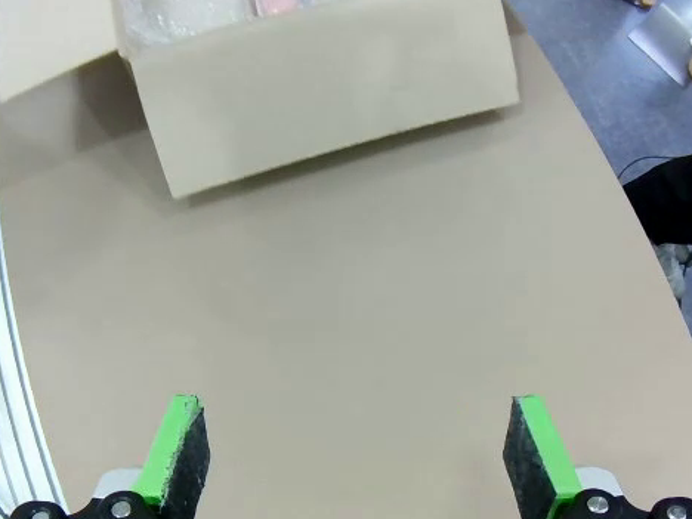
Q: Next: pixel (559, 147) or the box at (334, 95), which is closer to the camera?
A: The box at (334, 95), by the look of it.
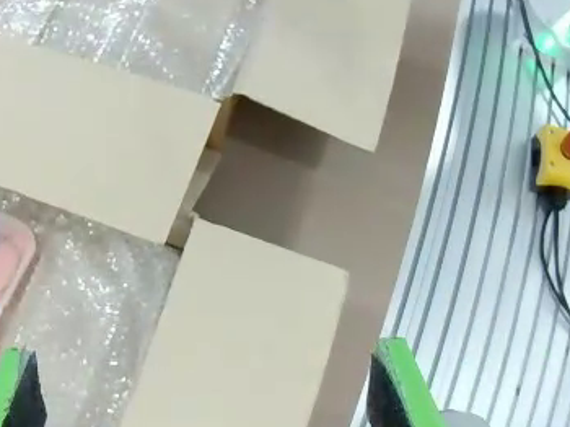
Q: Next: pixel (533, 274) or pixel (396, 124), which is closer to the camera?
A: Pixel (396, 124), by the look of it.
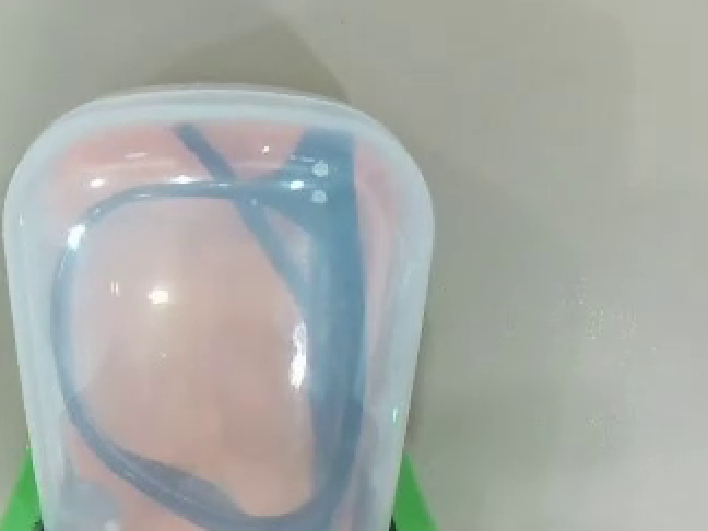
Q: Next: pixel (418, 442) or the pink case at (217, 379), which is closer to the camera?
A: The pink case at (217, 379), by the look of it.
